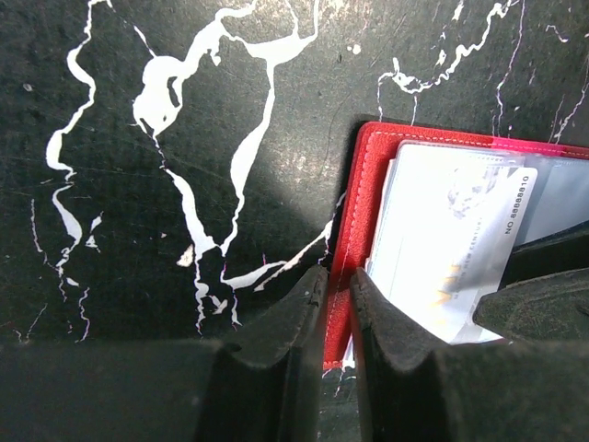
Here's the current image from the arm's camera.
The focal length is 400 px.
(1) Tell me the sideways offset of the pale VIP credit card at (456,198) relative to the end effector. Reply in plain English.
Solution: 1.7 in to the right to line up with the pale VIP credit card at (456,198).
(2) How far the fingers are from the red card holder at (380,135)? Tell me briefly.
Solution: About 2.1 in straight-line.
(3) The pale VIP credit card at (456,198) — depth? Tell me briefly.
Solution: Roughly 5.8 in from the viewpoint.
